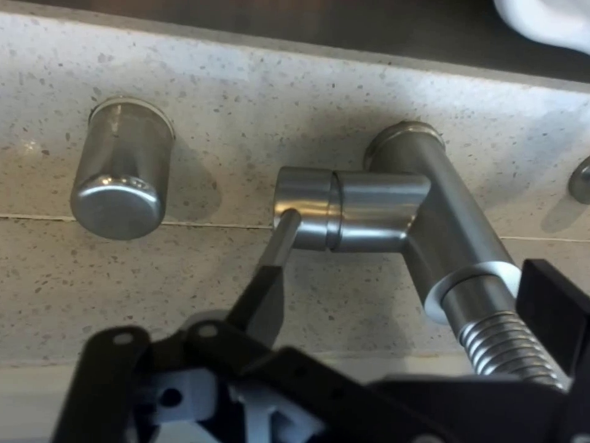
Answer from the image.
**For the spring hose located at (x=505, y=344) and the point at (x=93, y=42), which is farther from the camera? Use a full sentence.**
Checking the spring hose located at (x=505, y=344) against the point at (x=93, y=42), the farther from the camera turns out to be the point at (x=93, y=42).

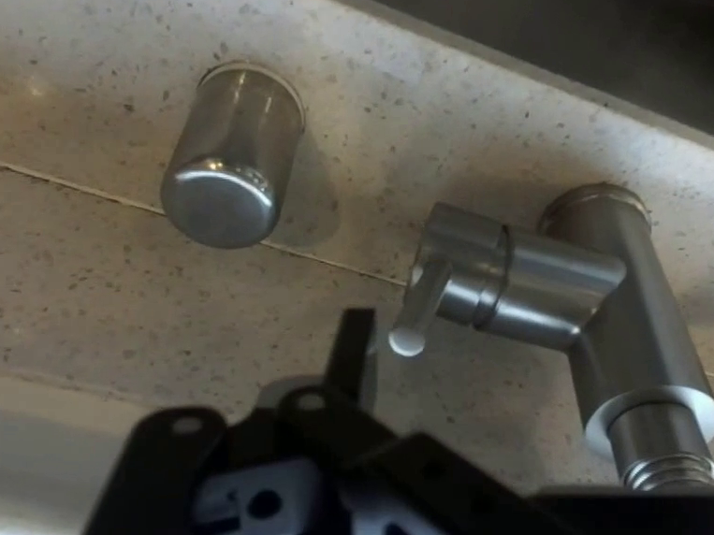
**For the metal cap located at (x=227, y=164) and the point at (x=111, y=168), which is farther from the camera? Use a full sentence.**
Checking the metal cap located at (x=227, y=164) against the point at (x=111, y=168), the farther from the camera turns out to be the point at (x=111, y=168).

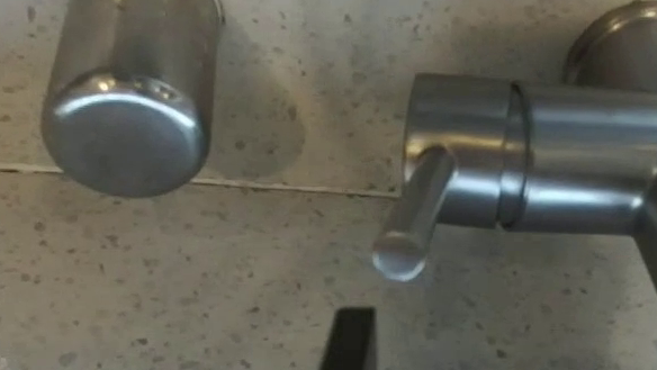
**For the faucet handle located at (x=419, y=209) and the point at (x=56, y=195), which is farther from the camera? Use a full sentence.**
Checking the faucet handle located at (x=419, y=209) against the point at (x=56, y=195), the farther from the camera turns out to be the point at (x=56, y=195).

